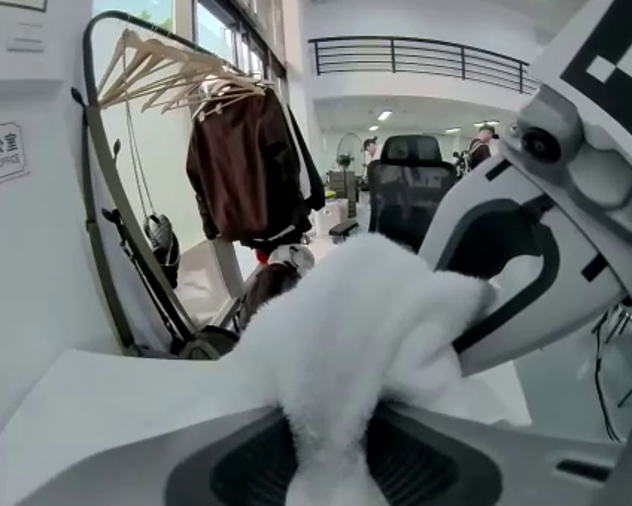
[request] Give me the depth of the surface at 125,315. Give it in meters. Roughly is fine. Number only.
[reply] 0.5
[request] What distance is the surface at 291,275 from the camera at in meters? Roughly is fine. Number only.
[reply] 1.3
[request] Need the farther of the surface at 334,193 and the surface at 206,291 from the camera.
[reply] surface at 334,193
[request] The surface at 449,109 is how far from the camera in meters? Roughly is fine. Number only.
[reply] 4.2
